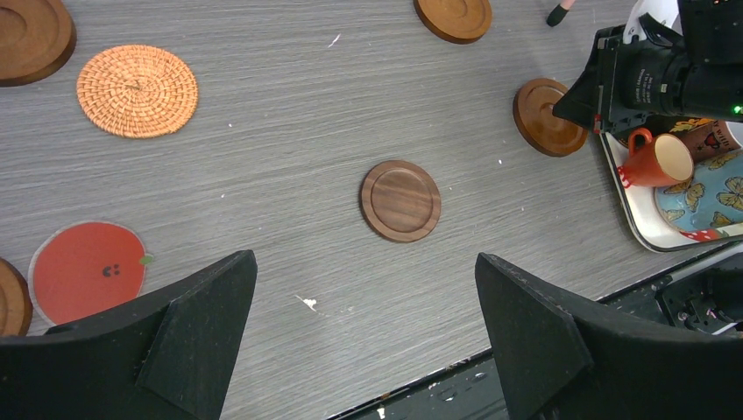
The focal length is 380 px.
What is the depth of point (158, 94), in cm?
35.1
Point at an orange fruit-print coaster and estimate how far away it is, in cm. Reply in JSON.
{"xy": [86, 270], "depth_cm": 30.2}
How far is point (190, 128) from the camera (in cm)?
35.8
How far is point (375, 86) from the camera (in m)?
0.432
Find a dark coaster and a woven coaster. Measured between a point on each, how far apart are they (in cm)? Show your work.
Dark coaster: at (400, 197), depth ≈ 39.7 cm
Woven coaster: at (137, 89), depth ≈ 34.7 cm
Difference in the image plane ≈ 26.6 cm
Depth difference = 39.7 - 34.7 = 5.0 cm
Total distance = √(difference in the image plane² + depth difference²) = √(26.6² + 5.0²) = 27.1 cm
